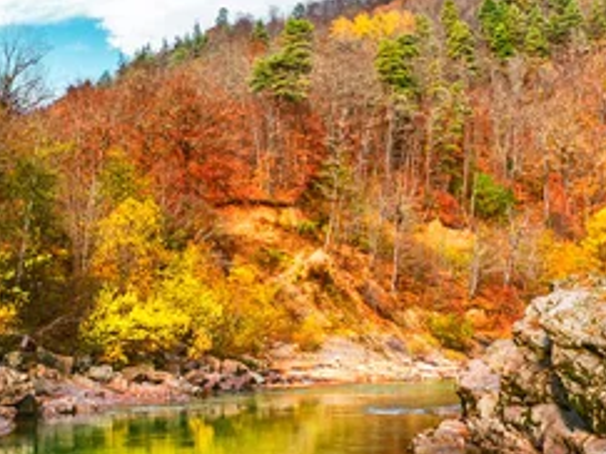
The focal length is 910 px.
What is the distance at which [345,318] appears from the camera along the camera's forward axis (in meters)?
65.1

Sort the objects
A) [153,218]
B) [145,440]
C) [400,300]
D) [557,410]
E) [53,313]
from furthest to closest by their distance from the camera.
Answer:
[400,300] > [153,218] > [53,313] > [145,440] > [557,410]

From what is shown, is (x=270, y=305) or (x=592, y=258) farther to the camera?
(x=270, y=305)

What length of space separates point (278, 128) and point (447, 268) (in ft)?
59.4

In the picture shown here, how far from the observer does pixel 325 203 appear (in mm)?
77530

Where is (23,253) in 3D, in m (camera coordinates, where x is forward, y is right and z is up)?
(40.92, -12.91, -1.14)

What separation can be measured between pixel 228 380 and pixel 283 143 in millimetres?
33387

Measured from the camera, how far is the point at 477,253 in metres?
74.1

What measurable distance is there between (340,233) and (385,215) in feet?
19.6

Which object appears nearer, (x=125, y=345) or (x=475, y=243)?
(x=125, y=345)

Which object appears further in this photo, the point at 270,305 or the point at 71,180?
the point at 270,305

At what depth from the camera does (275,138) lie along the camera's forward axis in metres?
77.6

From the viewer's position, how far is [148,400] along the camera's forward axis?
39.9m

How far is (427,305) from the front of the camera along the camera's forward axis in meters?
72.8

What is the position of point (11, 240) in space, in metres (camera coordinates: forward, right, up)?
(40.69, -13.42, -0.55)

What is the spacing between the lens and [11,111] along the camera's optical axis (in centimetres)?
4554

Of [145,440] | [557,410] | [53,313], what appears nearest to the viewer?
[557,410]

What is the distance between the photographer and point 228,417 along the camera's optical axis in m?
33.6

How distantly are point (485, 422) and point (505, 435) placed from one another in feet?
3.20

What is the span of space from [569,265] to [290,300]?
17599 mm

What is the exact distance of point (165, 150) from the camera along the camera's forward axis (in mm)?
70938

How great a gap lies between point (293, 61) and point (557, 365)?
64.2 metres

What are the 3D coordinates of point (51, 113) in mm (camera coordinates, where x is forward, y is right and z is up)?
(65221, -18235, 8257)
